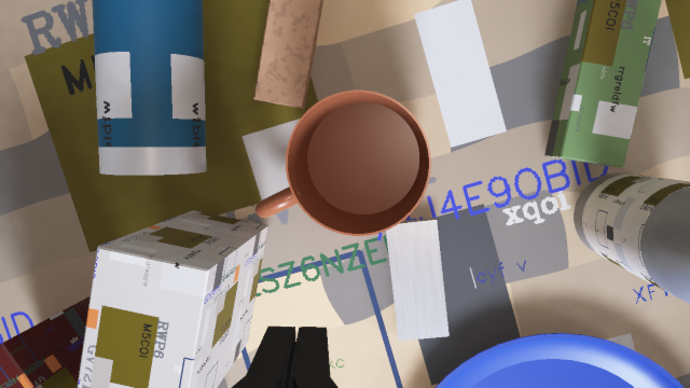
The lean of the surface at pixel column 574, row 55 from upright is 0°.
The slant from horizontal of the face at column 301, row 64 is 0°.
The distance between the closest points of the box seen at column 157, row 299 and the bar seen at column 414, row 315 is 7 cm.
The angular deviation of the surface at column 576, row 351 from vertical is 69°.
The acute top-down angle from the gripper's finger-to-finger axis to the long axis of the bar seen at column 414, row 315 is 83°.
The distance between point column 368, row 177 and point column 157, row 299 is 15 cm.
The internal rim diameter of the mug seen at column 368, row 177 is 7 cm.
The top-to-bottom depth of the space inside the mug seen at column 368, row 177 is 7 cm.
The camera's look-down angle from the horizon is 83°.
